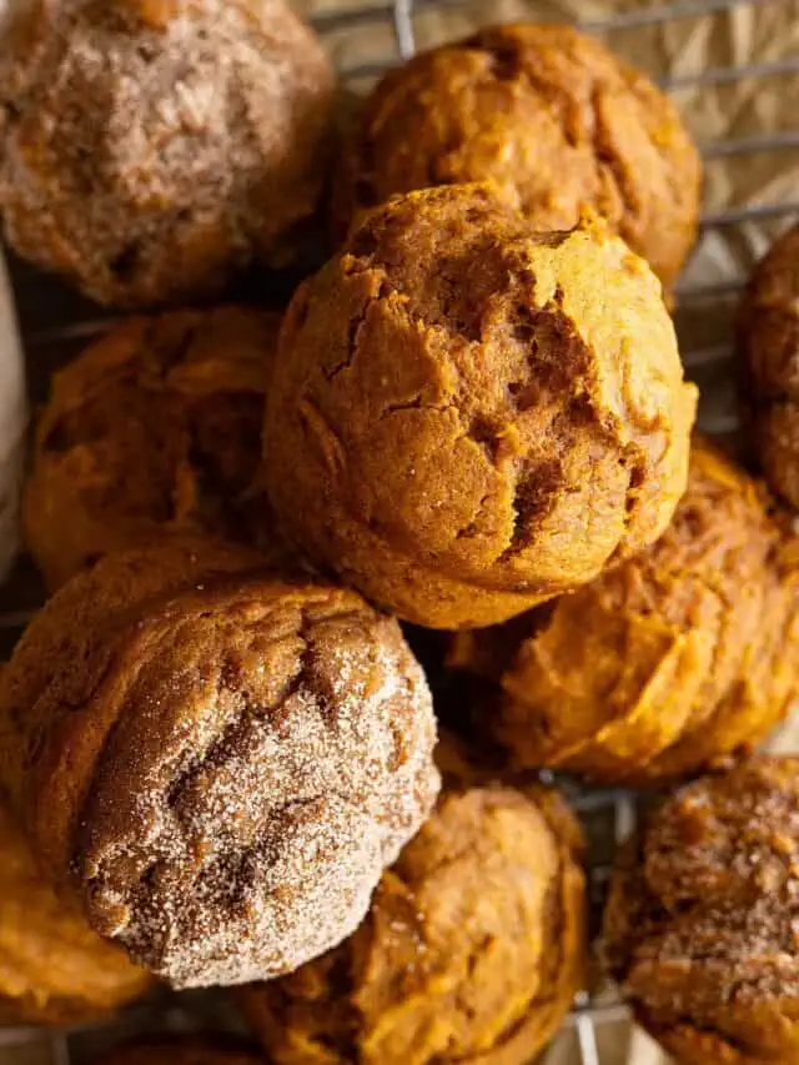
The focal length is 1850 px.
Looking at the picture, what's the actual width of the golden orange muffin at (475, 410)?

Probably around 6.7 cm.

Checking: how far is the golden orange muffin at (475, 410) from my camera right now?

27.4 cm or so.

